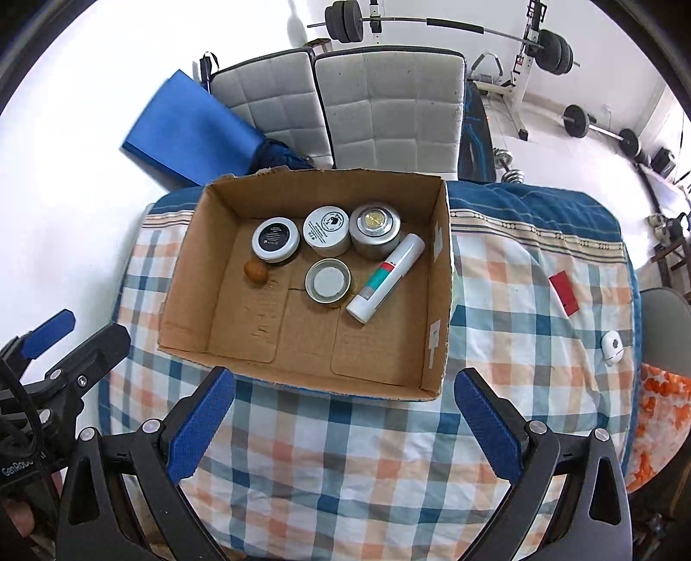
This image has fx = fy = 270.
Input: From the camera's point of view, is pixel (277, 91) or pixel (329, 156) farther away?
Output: Between pixel (329, 156) and pixel (277, 91), the one lying at greater depth is pixel (329, 156).
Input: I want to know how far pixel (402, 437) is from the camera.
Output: Relative to the camera, pixel (402, 437) sits at a depth of 303 millimetres.
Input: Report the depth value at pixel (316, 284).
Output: Pixel (316, 284) appears at a camera distance of 361 millimetres.
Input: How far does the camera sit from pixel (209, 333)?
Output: From the lens, pixel (209, 333) is about 382 millimetres away.
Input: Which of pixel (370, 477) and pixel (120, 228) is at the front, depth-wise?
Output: In the depth comparison of pixel (370, 477) and pixel (120, 228), the closer one is pixel (370, 477).
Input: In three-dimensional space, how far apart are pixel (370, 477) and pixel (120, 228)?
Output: The direct distance between pixel (370, 477) and pixel (120, 228) works out to 768 millimetres.
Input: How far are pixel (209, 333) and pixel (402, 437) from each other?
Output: The 3D distance between pixel (209, 333) and pixel (402, 437) comes to 323 millimetres.
